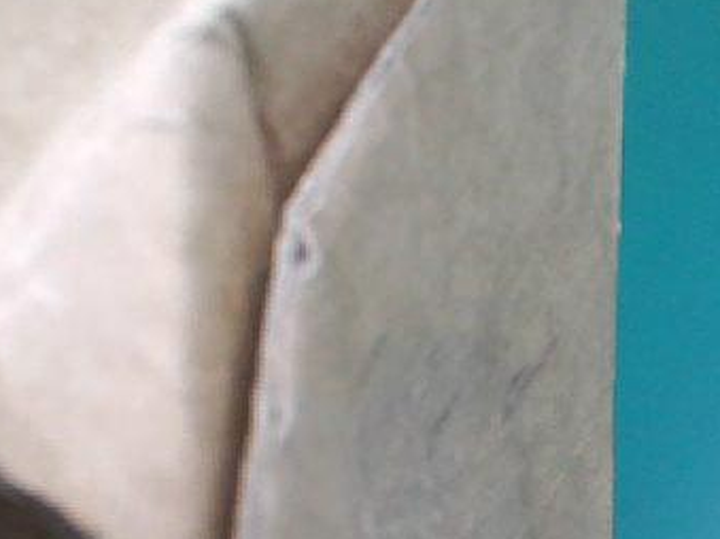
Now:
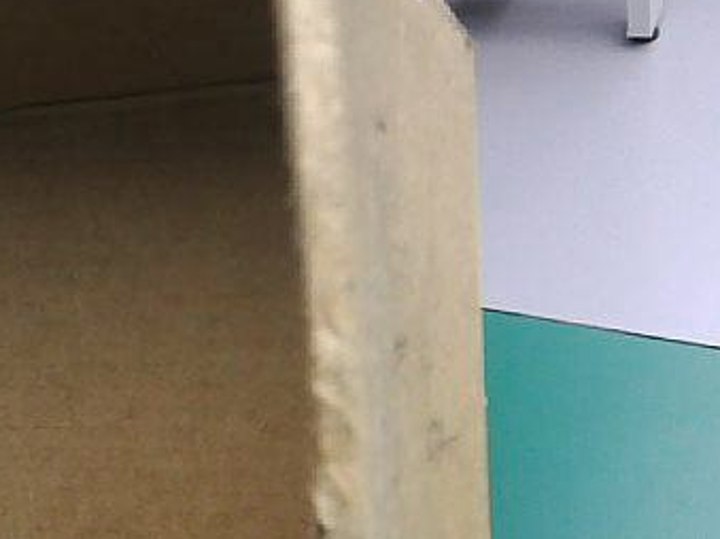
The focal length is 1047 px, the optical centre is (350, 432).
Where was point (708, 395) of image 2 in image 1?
out of view
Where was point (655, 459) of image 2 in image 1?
out of view
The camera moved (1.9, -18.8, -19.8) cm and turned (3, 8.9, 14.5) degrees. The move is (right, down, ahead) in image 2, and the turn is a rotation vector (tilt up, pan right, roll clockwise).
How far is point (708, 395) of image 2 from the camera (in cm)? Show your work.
Match in image 1: out of view, so can't triangulate
Depth by eye ≈ 56.6 cm
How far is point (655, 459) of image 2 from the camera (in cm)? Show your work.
Match in image 1: out of view, so can't triangulate
Depth by eye ≈ 55.1 cm
